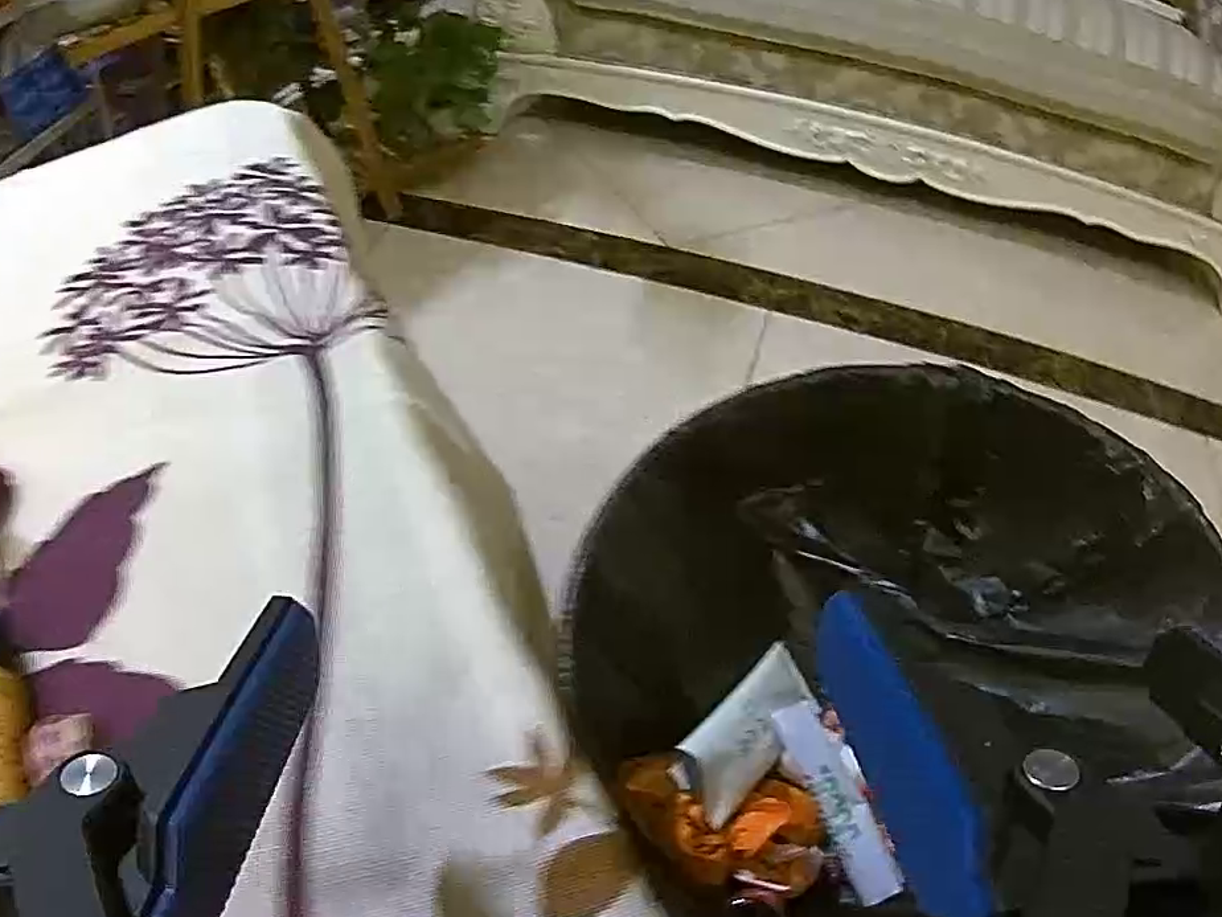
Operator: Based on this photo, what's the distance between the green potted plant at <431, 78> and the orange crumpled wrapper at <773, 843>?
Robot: 130.1 cm
